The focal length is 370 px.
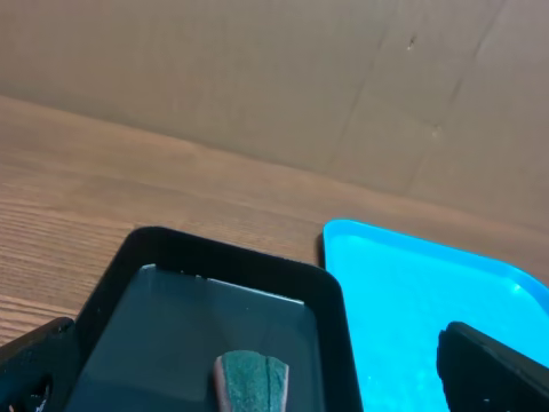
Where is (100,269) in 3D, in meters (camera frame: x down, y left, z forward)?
(0.055, 0.151, 0.316)

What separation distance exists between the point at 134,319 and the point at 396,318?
0.246m

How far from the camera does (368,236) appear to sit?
483mm

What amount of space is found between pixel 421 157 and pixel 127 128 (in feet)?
1.583

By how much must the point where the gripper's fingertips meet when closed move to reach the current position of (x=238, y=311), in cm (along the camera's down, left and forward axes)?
(5.7, 2.6, 22.2)

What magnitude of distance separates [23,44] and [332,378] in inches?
23.84

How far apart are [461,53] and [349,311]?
0.429 m

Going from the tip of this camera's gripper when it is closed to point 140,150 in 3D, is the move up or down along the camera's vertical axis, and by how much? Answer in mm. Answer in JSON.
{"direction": "up", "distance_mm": 113}

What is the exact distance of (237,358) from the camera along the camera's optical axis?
0.810 ft

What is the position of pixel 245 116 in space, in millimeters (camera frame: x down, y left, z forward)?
(-143, 47, 590)

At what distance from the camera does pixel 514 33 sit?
54.0 cm

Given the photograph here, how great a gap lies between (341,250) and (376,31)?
0.321 meters

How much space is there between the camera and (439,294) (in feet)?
1.402

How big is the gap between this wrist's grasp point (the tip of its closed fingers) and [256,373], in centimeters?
16.6

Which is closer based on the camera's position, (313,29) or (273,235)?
(273,235)

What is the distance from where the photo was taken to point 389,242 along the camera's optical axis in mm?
486

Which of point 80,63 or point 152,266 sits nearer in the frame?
point 152,266

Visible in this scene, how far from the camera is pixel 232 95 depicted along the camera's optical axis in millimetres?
573

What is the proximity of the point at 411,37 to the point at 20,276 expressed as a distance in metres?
0.558

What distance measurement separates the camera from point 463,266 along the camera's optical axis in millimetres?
497

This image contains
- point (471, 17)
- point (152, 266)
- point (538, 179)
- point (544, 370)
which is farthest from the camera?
point (538, 179)

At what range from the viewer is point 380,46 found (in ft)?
1.786

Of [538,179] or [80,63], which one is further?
[538,179]

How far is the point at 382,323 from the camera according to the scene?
359mm

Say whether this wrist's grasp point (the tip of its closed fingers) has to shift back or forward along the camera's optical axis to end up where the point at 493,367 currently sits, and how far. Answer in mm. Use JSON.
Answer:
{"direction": "back", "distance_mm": 19}

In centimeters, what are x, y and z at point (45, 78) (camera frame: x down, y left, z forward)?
(-19.6, 35.2, 55.2)

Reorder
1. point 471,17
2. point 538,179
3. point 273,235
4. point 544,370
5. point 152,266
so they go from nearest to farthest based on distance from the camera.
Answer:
point 544,370 < point 152,266 < point 273,235 < point 471,17 < point 538,179
